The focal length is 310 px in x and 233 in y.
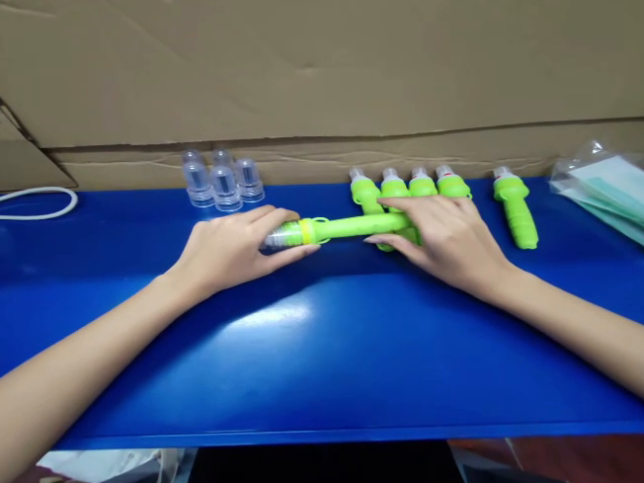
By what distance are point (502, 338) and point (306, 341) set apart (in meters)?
0.163

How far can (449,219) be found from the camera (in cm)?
27.9

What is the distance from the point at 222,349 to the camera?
0.261 meters

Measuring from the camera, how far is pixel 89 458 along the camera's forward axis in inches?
25.57

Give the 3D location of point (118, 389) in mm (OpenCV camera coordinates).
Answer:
(-160, 153, 222)

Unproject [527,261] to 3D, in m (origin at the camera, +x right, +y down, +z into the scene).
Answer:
(0.243, 0.033, 0.409)

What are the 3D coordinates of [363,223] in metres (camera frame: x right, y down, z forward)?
(0.037, -0.022, 0.302)

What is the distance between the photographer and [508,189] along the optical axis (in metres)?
0.431

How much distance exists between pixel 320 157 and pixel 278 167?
6.1 centimetres

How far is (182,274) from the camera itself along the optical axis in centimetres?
25.0

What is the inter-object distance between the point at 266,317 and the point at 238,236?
0.359 feet

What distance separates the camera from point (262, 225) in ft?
0.858

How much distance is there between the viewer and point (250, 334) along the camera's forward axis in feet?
0.897

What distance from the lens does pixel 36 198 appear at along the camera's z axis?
1.299ft

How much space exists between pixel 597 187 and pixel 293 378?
0.486 metres

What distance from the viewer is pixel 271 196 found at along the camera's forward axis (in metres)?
0.483
